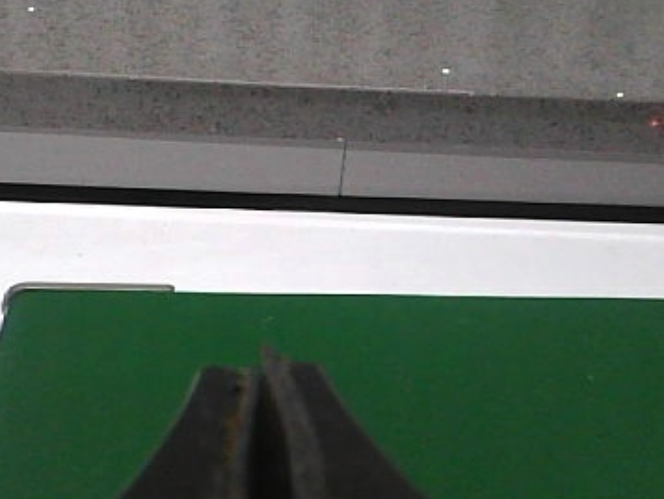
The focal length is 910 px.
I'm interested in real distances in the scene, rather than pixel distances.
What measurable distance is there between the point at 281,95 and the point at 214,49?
7.0 cm

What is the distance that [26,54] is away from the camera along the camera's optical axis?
0.582 meters

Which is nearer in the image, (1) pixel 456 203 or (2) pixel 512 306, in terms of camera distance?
(2) pixel 512 306

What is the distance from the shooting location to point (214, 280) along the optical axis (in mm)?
562

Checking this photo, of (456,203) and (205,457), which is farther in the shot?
(456,203)

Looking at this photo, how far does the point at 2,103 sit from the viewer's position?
1.881 feet

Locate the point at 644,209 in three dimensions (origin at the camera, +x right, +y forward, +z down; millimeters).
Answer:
(219, 667, -29)

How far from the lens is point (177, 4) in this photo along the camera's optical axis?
2.248ft

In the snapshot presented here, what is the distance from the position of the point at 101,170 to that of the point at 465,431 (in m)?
0.335

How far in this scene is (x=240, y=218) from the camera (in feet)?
2.039

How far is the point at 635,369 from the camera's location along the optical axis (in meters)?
0.427

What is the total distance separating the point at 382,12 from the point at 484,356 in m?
0.367

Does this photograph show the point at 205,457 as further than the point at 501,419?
No

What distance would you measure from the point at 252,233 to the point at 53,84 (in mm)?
162

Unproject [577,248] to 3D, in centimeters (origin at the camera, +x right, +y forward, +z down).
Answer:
(16.3, 62.9, -0.1)

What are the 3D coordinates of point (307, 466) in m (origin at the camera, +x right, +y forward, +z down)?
(-0.002, 0.092, 0.021)

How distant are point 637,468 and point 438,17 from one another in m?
0.422

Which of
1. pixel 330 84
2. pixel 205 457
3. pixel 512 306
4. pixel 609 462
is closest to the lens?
pixel 205 457

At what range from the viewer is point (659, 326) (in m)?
0.454

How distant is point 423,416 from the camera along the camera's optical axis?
1.274 ft

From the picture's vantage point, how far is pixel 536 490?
1.185 feet

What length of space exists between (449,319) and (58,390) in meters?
0.185

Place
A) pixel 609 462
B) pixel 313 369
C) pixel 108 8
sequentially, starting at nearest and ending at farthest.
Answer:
pixel 313 369, pixel 609 462, pixel 108 8
